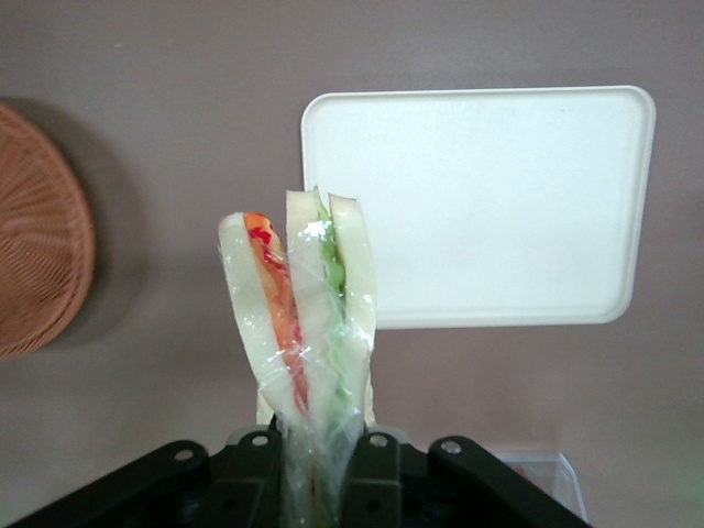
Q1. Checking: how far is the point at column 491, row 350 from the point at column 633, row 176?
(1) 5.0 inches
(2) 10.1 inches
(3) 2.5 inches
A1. (2)

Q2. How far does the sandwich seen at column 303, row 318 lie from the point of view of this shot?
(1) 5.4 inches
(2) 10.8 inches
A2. (1)

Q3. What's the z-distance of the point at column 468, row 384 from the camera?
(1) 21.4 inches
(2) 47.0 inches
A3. (1)

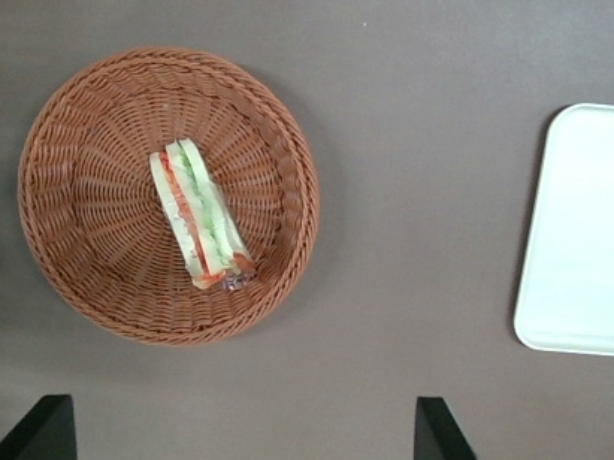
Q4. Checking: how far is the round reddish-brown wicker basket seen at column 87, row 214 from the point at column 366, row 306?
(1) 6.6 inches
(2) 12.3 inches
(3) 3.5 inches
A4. (2)

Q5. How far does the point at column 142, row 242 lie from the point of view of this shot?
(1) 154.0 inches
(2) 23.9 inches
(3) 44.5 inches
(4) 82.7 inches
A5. (2)

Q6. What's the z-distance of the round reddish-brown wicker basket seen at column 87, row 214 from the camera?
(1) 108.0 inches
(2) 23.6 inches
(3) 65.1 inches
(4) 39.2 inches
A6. (2)

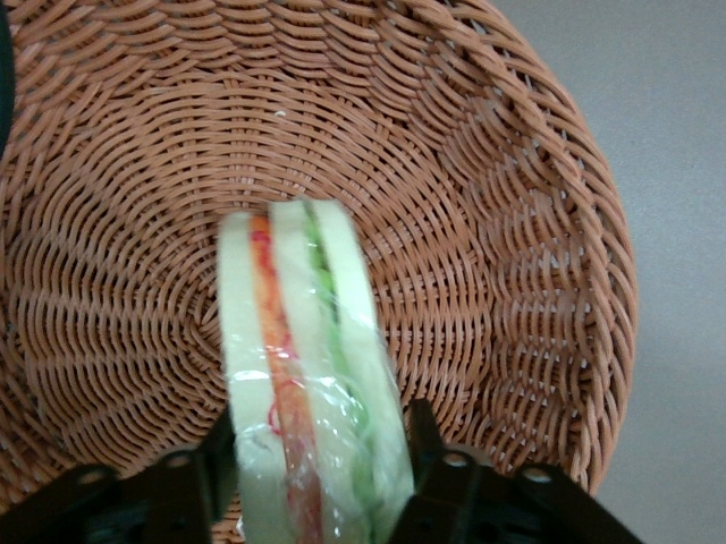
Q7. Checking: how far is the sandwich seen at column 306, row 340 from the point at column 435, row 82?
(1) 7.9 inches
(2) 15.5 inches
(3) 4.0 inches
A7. (3)

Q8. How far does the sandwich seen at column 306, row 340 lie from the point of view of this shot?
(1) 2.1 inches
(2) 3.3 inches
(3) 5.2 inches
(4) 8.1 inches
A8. (3)

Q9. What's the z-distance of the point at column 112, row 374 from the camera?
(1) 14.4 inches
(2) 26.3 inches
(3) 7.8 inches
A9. (3)

